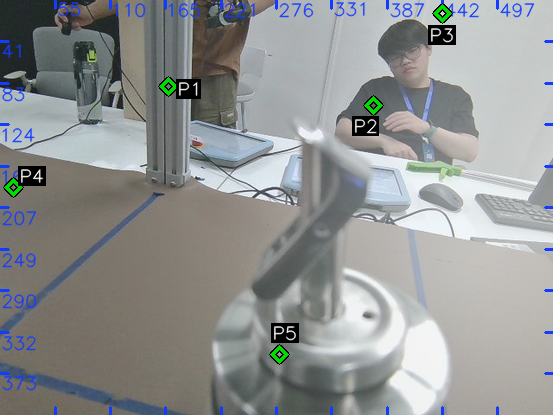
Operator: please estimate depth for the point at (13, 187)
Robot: Around 60.4 centimetres.
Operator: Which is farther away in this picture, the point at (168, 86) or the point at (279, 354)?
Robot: The point at (168, 86).
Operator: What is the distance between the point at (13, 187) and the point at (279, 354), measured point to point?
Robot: Around 59.6 centimetres.
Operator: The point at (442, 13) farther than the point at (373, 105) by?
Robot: Around 51.5 centimetres.
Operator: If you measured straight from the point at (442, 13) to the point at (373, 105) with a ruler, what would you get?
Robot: Around 95.5 centimetres.
